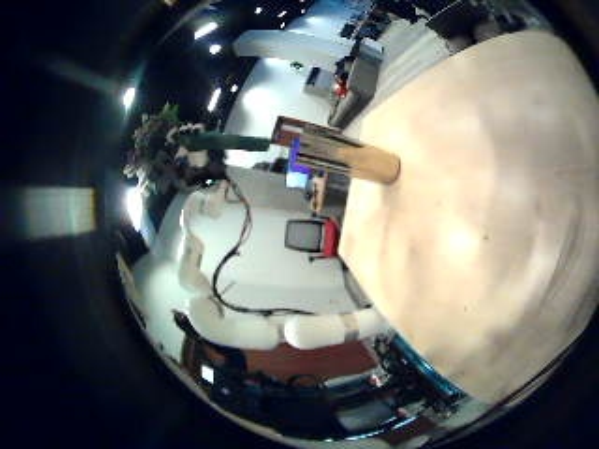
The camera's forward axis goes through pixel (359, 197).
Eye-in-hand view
Prompt: Say which is more distant from the camera: the surface at (347,92) or the surface at (270,180).
[1] the surface at (270,180)
[2] the surface at (347,92)
Response: 2

Prompt: Along the viewing direction, how far away is the surface at (339,118)?
[1] 9 feet
[2] 3 feet
[3] 5 feet
Response: 1

Prompt: Looking at this photo, what's the depth of the surface at (300,274)?
[1] 3 feet
[2] 4 feet
[3] 9 feet
[4] 6 feet
Response: 4

